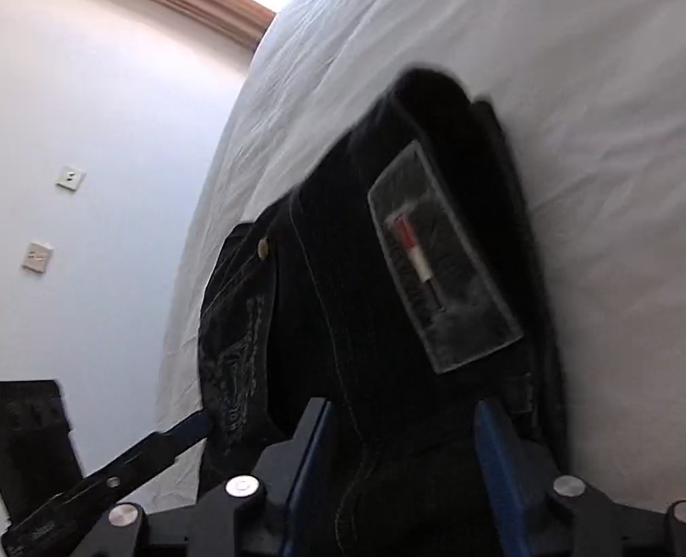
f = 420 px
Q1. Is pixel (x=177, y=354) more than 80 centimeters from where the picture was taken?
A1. No.

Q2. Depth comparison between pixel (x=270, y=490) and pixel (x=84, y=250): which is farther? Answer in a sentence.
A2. It would be pixel (x=84, y=250).

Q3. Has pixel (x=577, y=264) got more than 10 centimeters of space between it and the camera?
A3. Yes.

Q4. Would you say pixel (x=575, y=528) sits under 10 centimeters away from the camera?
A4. Yes.

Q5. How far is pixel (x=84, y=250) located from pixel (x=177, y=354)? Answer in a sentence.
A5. That's roughly 106.3 centimeters.

